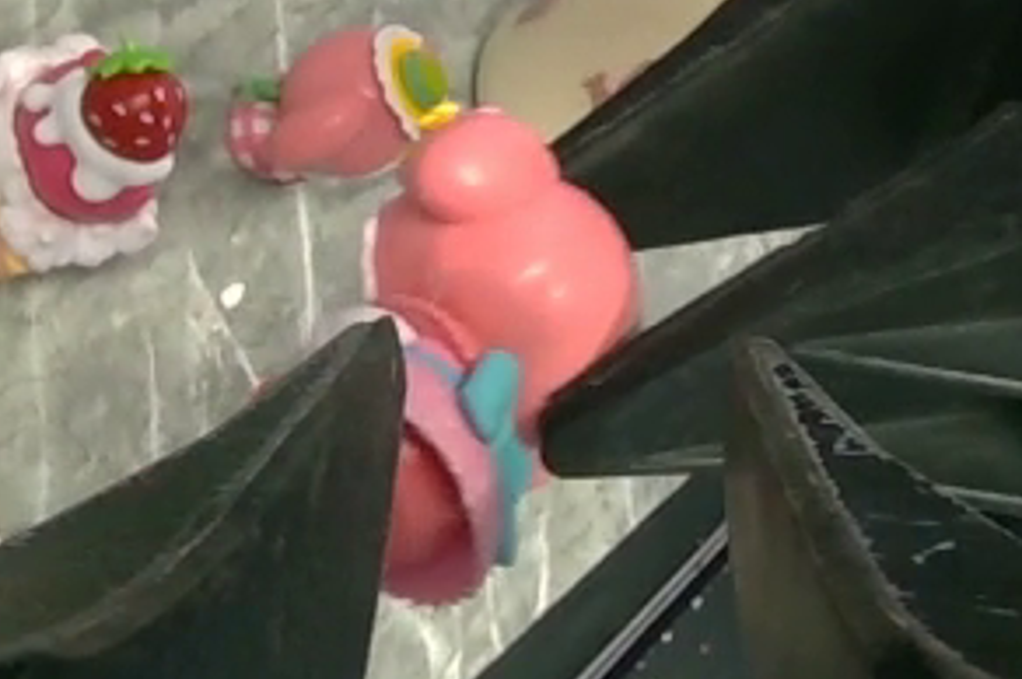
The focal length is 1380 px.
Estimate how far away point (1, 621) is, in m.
0.072
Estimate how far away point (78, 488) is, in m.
0.326
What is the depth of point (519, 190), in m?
0.176
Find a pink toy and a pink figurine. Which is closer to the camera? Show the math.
Pink toy: at (502, 274), depth ~ 17.3 cm
Pink figurine: at (362, 96), depth ~ 34.8 cm
Comparison: 17.3 < 34.8
Answer: pink toy
